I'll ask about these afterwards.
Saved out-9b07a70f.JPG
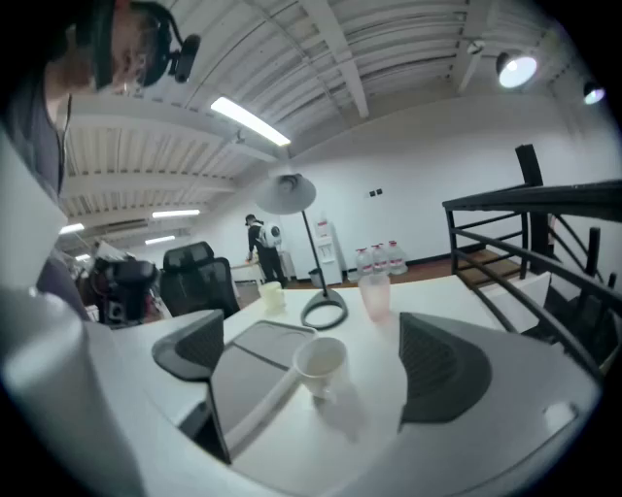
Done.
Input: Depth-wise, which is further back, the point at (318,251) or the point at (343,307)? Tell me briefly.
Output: The point at (318,251) is deeper.
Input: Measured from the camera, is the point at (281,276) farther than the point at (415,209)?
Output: yes
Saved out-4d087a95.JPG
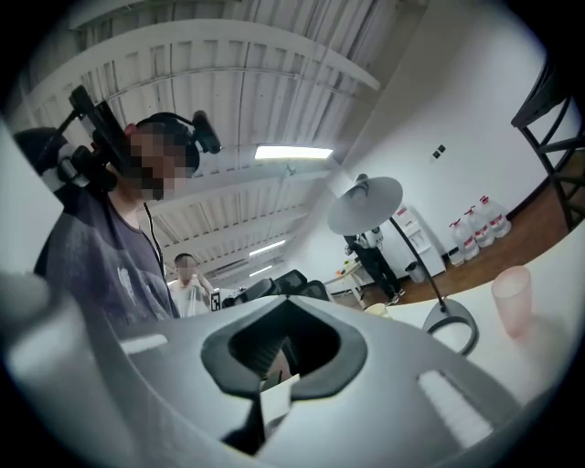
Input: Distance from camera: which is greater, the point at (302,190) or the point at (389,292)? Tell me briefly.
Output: The farther one is the point at (302,190).
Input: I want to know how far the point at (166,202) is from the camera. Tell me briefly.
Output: Roughly 1.41 m from the viewpoint.
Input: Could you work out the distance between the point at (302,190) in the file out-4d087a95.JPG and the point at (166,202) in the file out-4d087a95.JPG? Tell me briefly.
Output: About 2.85 m, straight-line.
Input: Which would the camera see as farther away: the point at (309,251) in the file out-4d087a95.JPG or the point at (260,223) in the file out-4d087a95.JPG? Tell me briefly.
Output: Probably the point at (309,251) in the file out-4d087a95.JPG.
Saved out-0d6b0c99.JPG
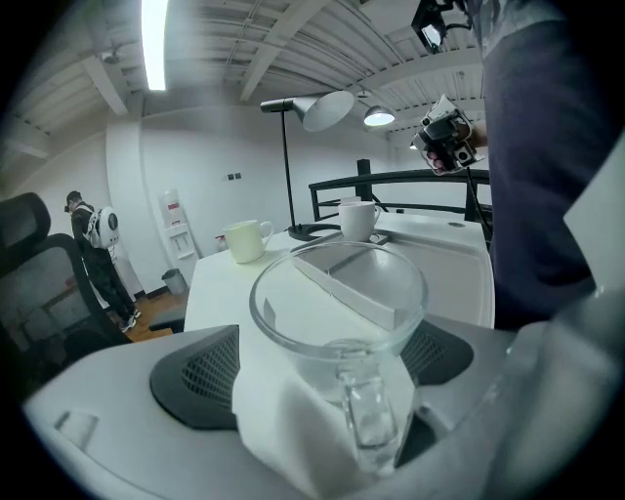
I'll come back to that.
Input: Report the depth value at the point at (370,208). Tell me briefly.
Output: Approximately 0.28 m.
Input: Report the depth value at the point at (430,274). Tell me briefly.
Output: 0.18 m.
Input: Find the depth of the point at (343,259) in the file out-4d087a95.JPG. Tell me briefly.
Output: It's about 3.35 m away.
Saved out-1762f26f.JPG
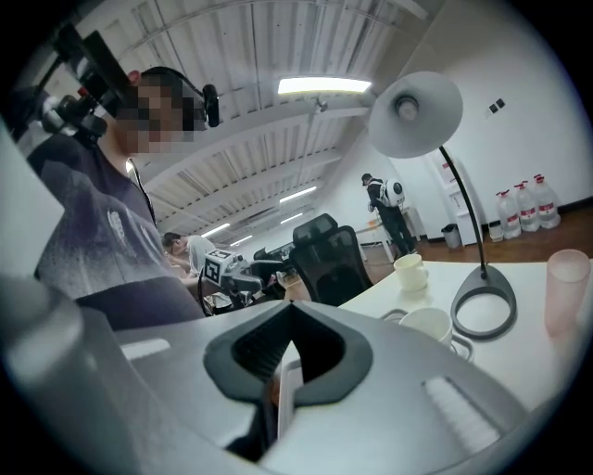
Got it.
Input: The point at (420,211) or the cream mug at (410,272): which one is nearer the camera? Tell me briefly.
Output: The cream mug at (410,272) is closer to the camera.
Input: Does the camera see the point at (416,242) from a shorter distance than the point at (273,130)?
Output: no
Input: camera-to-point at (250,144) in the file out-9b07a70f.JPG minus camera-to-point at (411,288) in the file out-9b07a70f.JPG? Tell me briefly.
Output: Around 1.61 m, I think.
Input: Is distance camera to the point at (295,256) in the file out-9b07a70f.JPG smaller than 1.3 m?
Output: no
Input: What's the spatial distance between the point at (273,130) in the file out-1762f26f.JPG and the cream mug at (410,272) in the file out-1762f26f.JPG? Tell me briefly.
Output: 2.17 m or so.
